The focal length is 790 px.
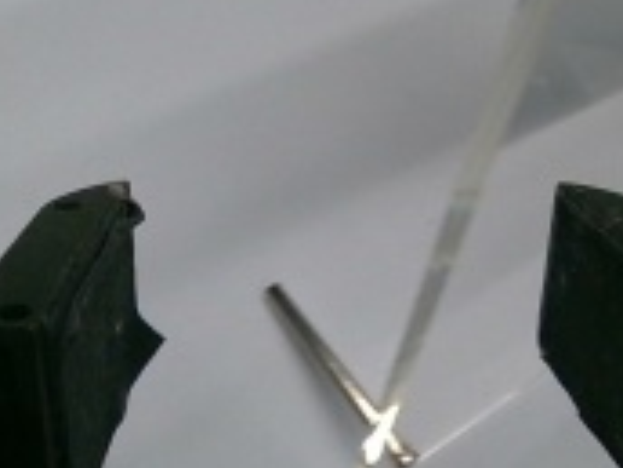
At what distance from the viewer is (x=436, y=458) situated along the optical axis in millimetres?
244

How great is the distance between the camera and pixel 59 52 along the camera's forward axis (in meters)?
0.286

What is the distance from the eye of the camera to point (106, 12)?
30.1cm

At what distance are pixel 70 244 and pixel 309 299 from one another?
6.96 inches

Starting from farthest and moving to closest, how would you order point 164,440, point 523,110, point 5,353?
point 523,110, point 164,440, point 5,353

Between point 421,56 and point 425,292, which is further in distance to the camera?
point 421,56

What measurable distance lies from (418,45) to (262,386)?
0.548 ft

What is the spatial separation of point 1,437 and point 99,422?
0.045 ft

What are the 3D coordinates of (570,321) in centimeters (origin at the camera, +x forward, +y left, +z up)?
(10.0, -3.3, -1.1)

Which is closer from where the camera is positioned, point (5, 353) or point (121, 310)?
point (5, 353)

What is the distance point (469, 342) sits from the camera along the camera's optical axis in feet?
0.878

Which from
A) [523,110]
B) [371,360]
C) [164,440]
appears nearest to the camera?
[164,440]

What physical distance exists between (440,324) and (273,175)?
0.078 m

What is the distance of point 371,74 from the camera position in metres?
0.319

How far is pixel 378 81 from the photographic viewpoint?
1.041ft

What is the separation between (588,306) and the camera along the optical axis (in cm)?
9.6

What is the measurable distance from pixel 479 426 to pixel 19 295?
202 mm

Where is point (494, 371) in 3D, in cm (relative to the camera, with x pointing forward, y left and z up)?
(26.4, -6.1, -4.6)

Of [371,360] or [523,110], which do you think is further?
[523,110]

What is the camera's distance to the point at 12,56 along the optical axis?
0.921 ft

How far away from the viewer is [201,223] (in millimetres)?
265

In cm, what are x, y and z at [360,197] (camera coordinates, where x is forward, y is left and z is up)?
(28.7, -1.8, 1.3)

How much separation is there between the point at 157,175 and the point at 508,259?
0.130 metres
